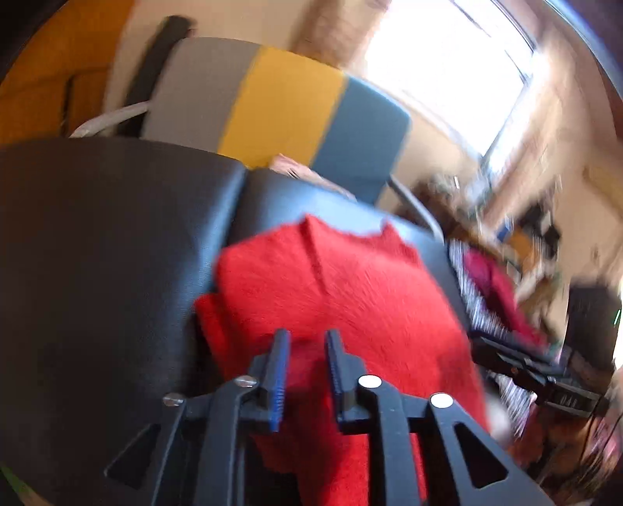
<question>Is the red fuzzy garment at pixel x=331, y=280 in excess of 30 cm from the lens?</question>
<answer>no</answer>
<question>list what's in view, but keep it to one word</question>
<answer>Chair, gripper, fabric, window, curtains</answer>
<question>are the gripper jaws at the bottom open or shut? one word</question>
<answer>Open</answer>
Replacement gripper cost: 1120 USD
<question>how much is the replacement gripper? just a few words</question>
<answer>1120 USD</answer>
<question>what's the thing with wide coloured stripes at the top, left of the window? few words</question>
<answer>a chair backrest</answer>
